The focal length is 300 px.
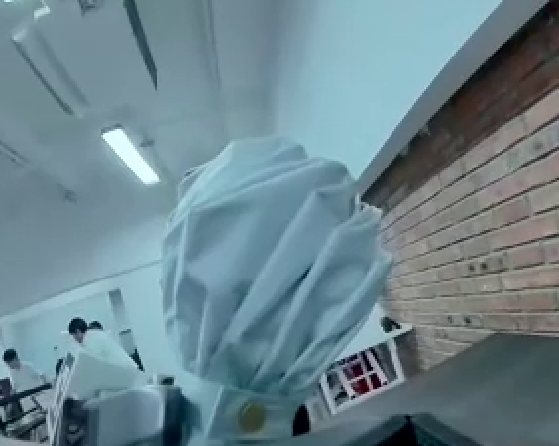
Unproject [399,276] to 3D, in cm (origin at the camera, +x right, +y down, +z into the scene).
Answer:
(54.9, 24.8, 131.8)

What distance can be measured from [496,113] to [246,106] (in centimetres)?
325.2

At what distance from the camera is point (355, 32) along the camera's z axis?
992mm

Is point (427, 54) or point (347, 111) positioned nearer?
point (427, 54)

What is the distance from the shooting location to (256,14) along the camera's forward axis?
7.725 ft

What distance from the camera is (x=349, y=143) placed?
1247 mm

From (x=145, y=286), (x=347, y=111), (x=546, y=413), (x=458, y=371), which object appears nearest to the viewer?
(x=546, y=413)

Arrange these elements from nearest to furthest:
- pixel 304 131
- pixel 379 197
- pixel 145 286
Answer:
1. pixel 379 197
2. pixel 304 131
3. pixel 145 286

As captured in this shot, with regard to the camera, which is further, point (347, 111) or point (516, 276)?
point (347, 111)

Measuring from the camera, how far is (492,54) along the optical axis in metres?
0.515

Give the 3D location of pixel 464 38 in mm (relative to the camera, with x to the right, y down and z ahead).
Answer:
(330, -393, 488)

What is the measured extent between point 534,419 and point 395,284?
113.7cm

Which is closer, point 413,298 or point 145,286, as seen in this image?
point 413,298

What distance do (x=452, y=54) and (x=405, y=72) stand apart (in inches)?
8.01

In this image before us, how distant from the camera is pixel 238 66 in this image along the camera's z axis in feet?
9.546

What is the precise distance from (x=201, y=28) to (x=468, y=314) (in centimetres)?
280.0

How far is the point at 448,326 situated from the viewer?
956mm

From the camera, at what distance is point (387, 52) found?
0.804 m

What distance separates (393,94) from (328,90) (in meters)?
0.636

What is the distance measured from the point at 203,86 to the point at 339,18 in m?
2.302

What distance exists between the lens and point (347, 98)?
1175 millimetres

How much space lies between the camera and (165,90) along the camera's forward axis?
3033mm

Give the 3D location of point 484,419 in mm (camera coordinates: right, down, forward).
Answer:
(305, 322, 338)
